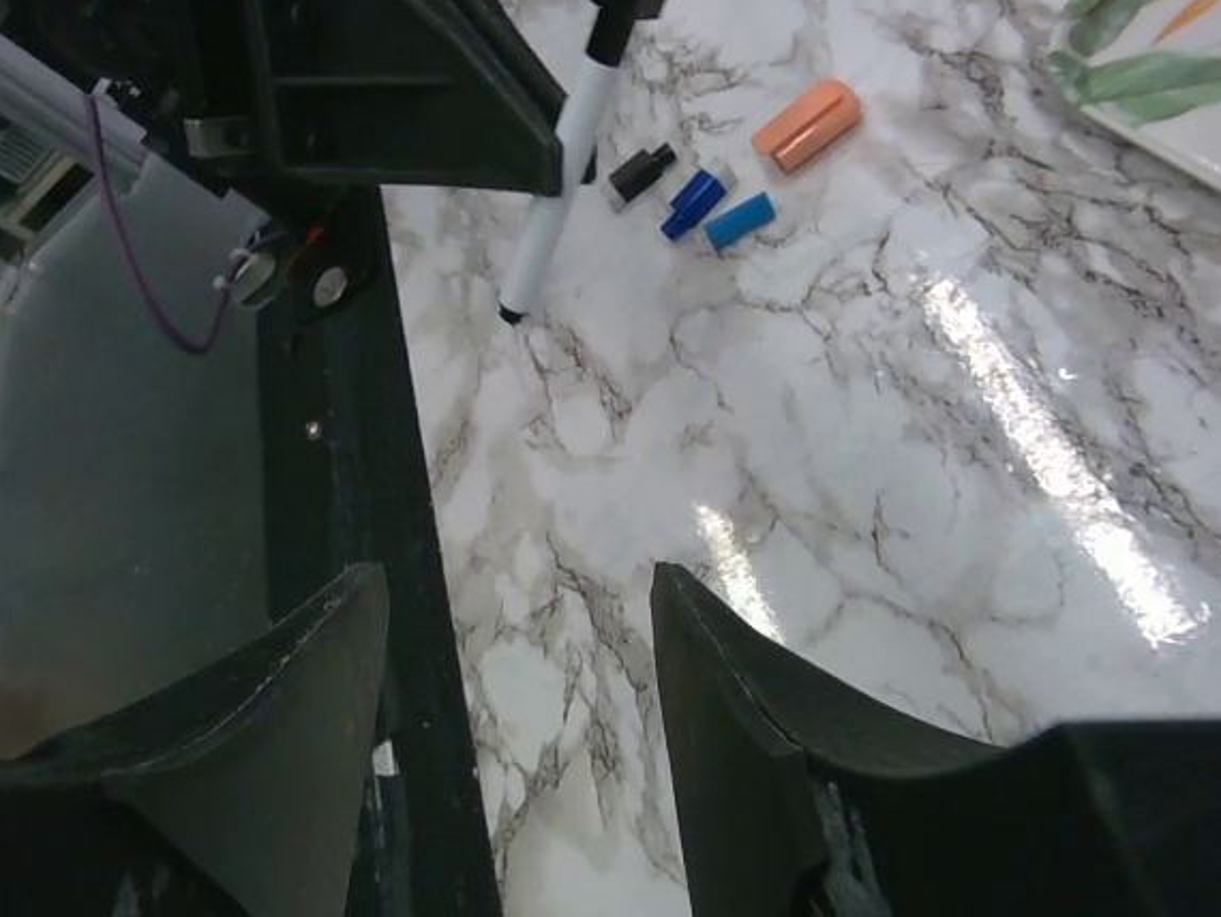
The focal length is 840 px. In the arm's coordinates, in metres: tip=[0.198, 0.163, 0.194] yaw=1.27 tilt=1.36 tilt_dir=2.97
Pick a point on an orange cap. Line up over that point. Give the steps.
Orange cap: pixel (825, 112)
Going straight down, the gripper lands at: (827, 726)
Gap right in the image: about 0.045 m
Gap up in the image: about 0.245 m
Image right, in the arm's axes = (cos(yaw), sin(yaw)) = (cos(1.27), sin(1.27)) = (0.296, 0.955)
Image up, in the arm's axes = (-sin(yaw), cos(yaw)) = (-0.955, 0.296)
Move = gap right * image right + gap up * image up = 0.045 * (0.296, 0.955) + 0.245 * (-0.955, 0.296) = (-0.221, 0.115) m
Target = tip + move = (0.198, 0.163) + (-0.221, 0.115) = (-0.023, 0.278) m
Length of the move = sqrt((-0.221)^2 + 0.115^2) = 0.249 m
Lined up to begin with (within 0.02 m)? 0.249 >= 0.02, so no
